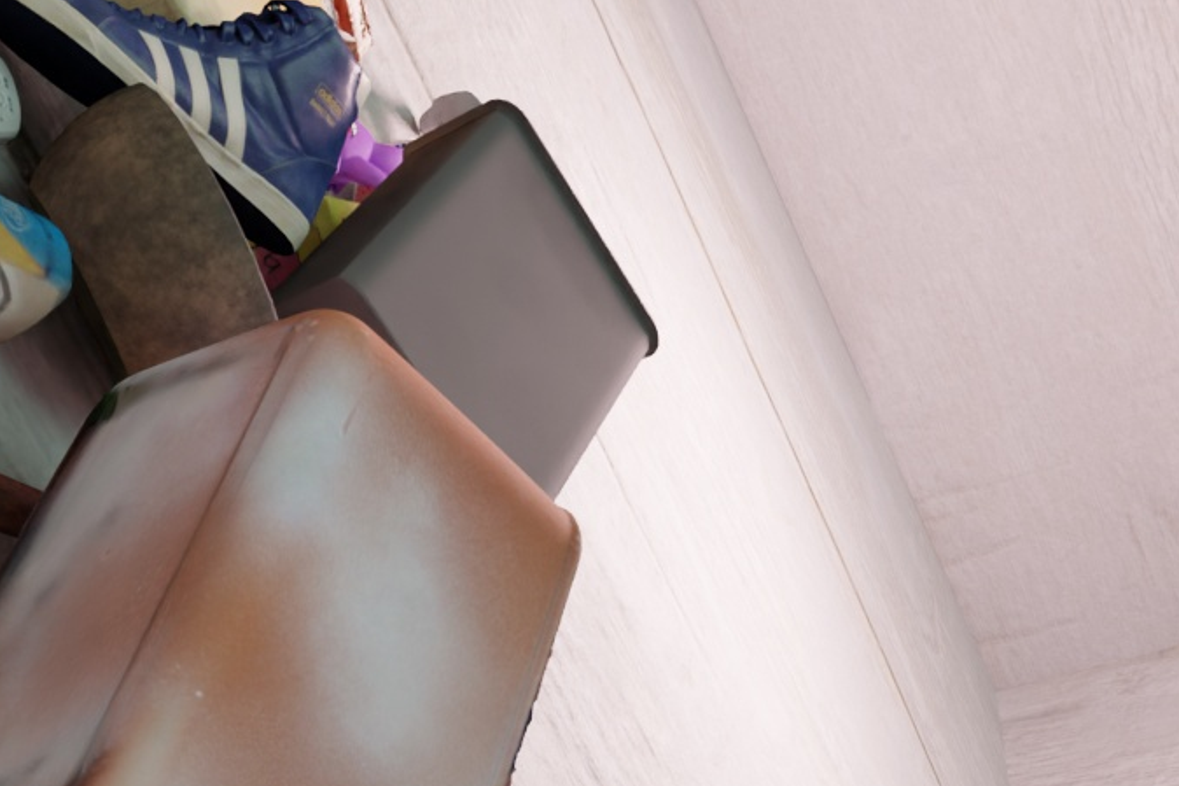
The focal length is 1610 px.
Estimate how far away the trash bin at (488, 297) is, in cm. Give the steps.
Opposite edges: (359, 203), (628, 383)
Real size ≈ 18.8 cm
Size in the image = √((628 - 359)² + (383 - 203)²) = 324 px
Depth = focal length · real size / size in the image = 1610 · 18.8 / 324 = 93.4 cm
